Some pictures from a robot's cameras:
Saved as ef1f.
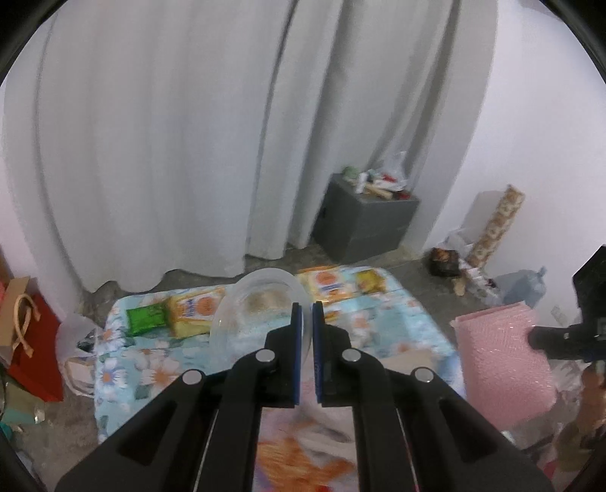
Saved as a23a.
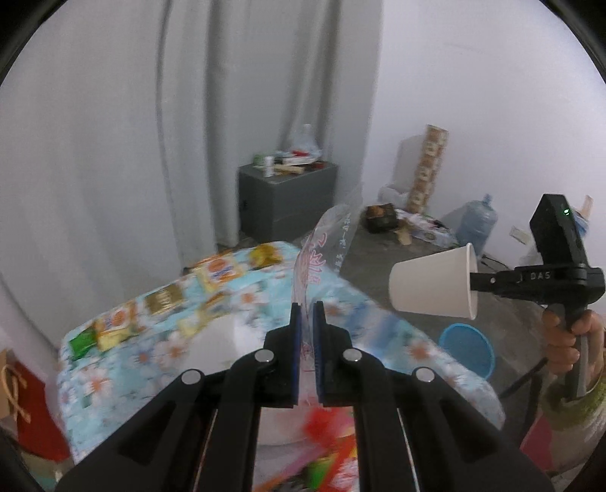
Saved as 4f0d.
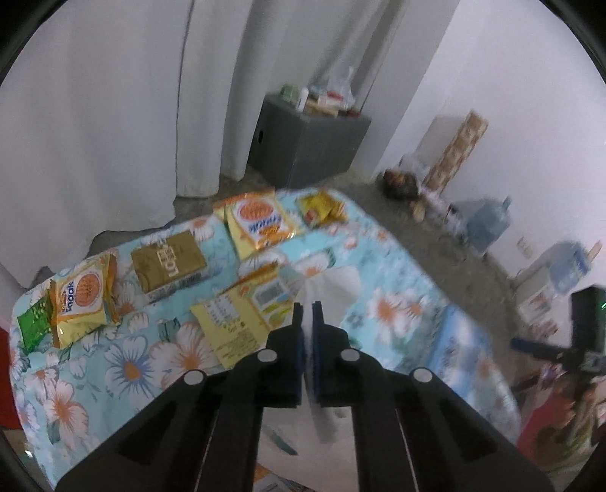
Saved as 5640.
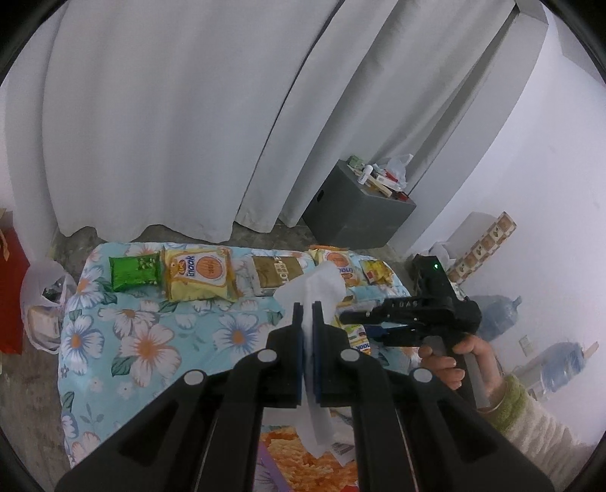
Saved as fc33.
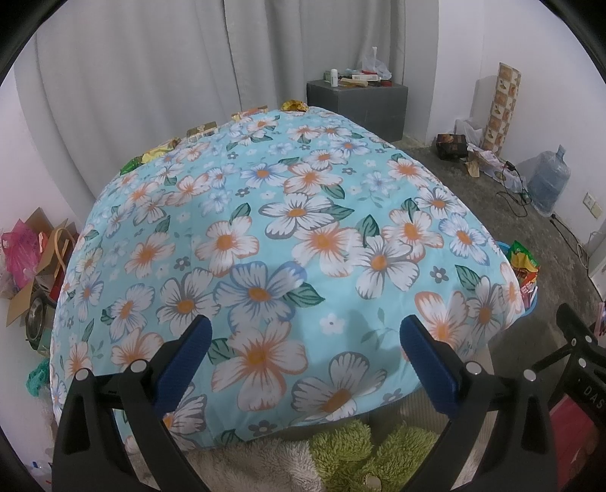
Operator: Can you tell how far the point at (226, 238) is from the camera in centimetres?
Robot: I'd estimate 22.5 centimeters.
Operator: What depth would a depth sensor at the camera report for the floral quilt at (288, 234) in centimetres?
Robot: 22.1 centimeters.
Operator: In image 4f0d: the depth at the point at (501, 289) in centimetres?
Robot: It's about 123.9 centimeters away.
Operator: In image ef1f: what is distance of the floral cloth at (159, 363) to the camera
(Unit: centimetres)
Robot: Its depth is about 25.3 centimeters.
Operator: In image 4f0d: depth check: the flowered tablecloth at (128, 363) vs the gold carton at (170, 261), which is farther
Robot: I think the gold carton.
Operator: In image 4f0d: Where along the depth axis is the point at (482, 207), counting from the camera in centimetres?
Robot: I'd estimate 130.7 centimeters.
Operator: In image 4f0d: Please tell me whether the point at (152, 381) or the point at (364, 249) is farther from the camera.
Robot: The point at (364, 249).
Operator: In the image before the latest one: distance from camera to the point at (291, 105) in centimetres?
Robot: 77.8 centimeters or so.
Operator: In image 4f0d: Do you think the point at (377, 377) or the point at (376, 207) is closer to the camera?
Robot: The point at (377, 377) sits closer.
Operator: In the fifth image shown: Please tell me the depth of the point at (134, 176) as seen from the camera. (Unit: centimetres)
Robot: 35.6 centimeters from the camera.
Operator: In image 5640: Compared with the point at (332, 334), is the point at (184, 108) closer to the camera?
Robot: No
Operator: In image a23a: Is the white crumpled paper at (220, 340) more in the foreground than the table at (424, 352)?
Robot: Yes
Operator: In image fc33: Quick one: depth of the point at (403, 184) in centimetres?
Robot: Somewhere near 26.6 centimeters.
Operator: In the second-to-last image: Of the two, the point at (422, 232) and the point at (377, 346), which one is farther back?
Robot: The more distant is the point at (422, 232).
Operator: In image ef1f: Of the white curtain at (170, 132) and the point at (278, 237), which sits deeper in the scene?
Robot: The point at (278, 237) lies farther out.
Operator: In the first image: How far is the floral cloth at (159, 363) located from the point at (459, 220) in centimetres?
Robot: Approximately 202.1 centimeters.
